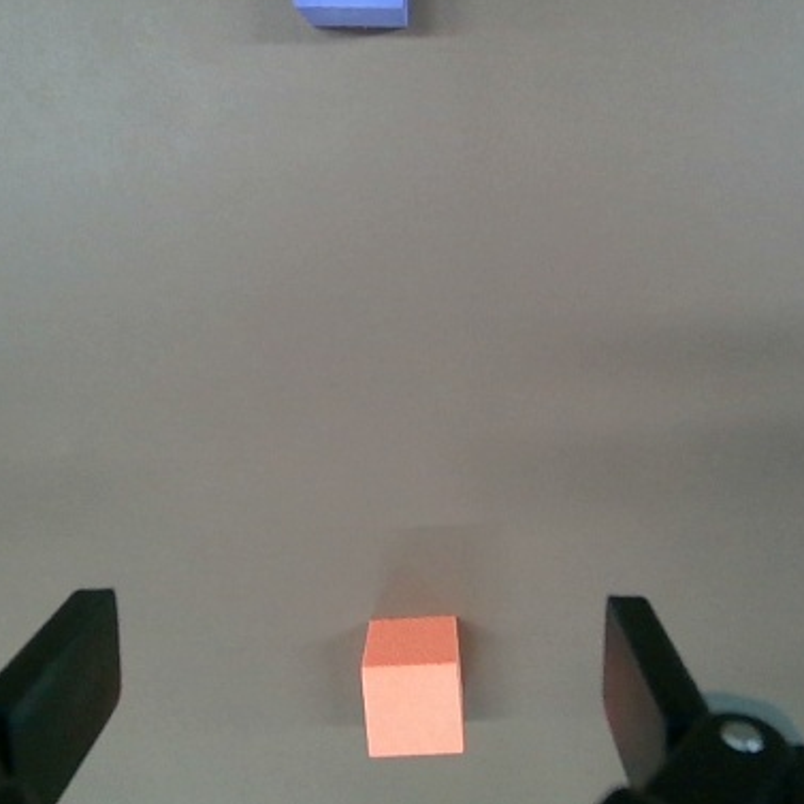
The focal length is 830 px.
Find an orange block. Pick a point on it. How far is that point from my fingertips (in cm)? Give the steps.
Where the fingertips would meet: pixel (369, 610), depth ≈ 16.4 cm
Orange block: pixel (410, 664), depth ≈ 51.5 cm
Ahead = object depth - fingertip depth = 51.5 - 16.4 = 35.1 cm
Right of the fingertips ≈ 0.3 cm
Down from the fingertips ≈ 16.2 cm
Straight-line distance = √(ahead² + right² + down²) = √(35.1² + 0.3² + 16.2²) = 38.7 cm
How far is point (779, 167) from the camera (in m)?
0.514
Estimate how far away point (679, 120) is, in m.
0.510
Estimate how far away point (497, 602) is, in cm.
56.7
